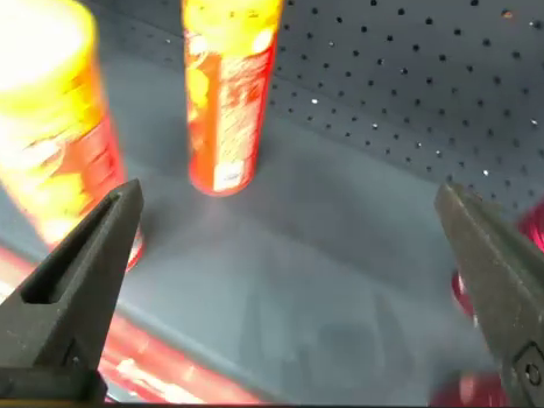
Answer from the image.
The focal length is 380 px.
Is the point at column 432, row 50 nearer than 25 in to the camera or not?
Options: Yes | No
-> Yes
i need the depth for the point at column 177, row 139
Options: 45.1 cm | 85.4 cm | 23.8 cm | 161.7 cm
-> 45.1 cm
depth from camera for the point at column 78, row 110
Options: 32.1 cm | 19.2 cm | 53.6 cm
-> 19.2 cm
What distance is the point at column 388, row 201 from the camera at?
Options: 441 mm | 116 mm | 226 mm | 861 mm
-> 441 mm
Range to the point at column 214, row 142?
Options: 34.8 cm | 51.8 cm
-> 34.8 cm
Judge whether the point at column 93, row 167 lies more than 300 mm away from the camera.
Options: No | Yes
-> No
